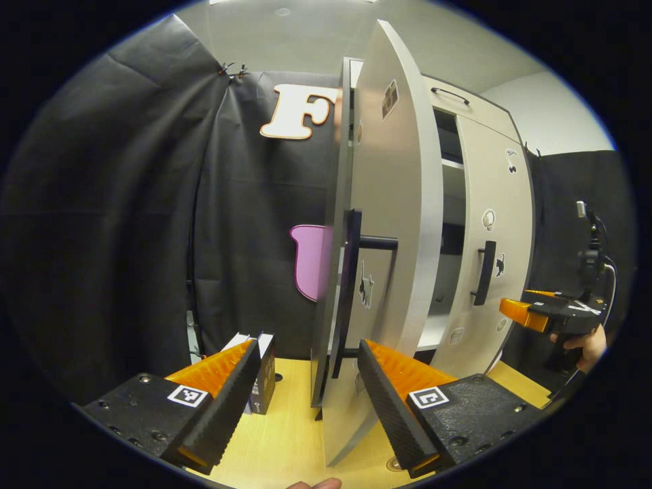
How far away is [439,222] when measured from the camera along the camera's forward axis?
0.115m

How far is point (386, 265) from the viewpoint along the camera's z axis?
168 millimetres

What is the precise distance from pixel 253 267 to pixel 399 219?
2.054 feet

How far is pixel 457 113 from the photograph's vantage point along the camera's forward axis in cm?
37.1

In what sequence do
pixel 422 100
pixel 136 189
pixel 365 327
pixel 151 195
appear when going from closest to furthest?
1. pixel 422 100
2. pixel 365 327
3. pixel 136 189
4. pixel 151 195

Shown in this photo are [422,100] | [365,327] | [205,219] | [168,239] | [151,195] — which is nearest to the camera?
[422,100]

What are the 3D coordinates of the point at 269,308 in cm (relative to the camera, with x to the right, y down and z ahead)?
(-19.6, 25.5, 71.0)

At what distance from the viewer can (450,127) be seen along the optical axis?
17.35 inches

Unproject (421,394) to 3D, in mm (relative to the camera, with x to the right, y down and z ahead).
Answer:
(41, 69, 62)

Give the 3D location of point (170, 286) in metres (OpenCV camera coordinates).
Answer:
(-0.454, 0.141, 0.505)

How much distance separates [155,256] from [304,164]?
56.7 centimetres

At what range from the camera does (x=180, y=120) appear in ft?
1.418

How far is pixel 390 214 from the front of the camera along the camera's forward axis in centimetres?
16.9

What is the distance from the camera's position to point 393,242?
5.83 inches

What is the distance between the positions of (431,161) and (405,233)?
5.6 cm

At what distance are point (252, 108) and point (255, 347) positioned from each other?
0.879 meters

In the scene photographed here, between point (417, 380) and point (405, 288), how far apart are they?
6.4 centimetres

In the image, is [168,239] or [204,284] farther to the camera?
[204,284]

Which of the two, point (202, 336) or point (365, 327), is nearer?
point (365, 327)

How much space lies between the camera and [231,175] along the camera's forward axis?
0.649 m

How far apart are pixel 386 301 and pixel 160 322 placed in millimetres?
657

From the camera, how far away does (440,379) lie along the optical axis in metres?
0.077
